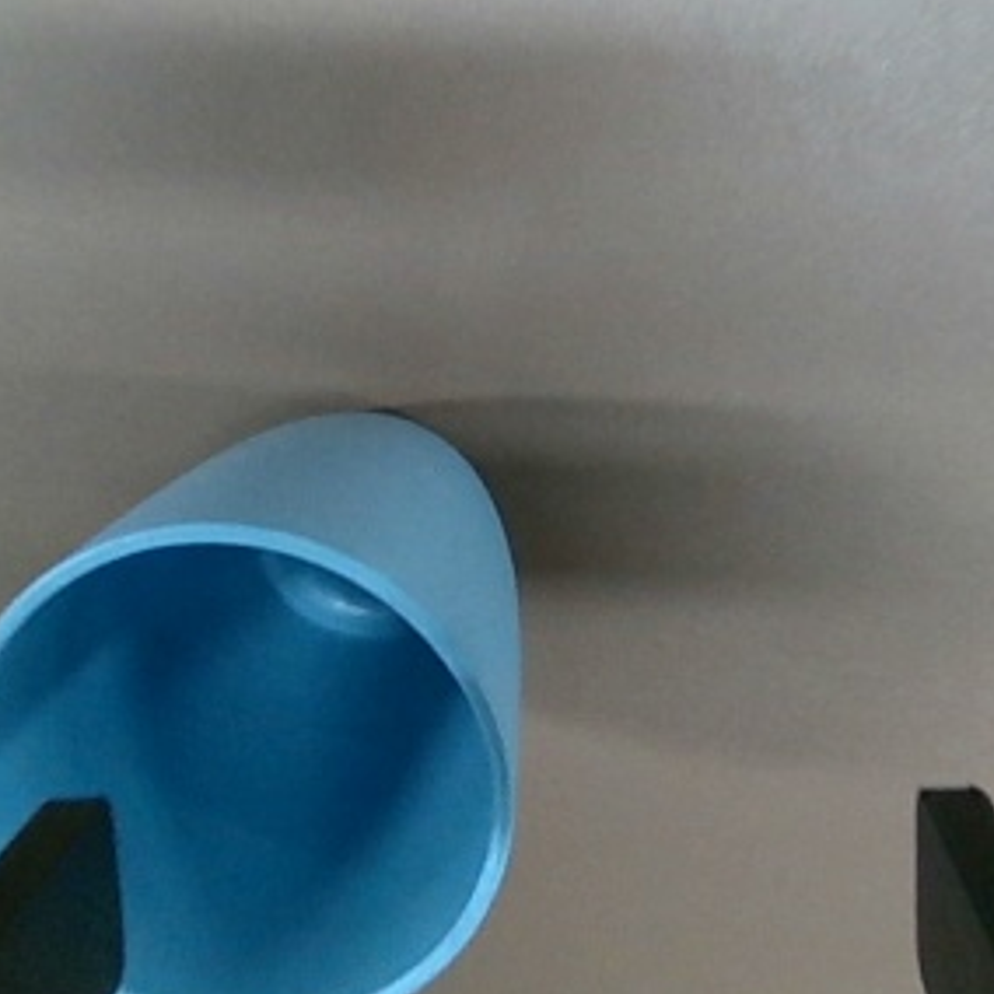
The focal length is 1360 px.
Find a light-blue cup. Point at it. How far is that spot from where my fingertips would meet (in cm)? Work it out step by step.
Where the fingertips would meet: at (521, 806), depth ≈ 16.4 cm
Light-blue cup: at (271, 666), depth ≈ 27.5 cm
Forward = object depth - fingertip depth = 27.5 - 16.4 = 11.1 cm
Right of the fingertips ≈ -5.8 cm
Down from the fingertips ≈ 1.2 cm
Total distance = √(forward² + right² + down²) = √(11.1² + (-5.8)² + 1.2²) = 12.6 cm
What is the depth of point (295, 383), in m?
0.289
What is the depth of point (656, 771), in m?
0.305
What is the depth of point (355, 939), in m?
0.202
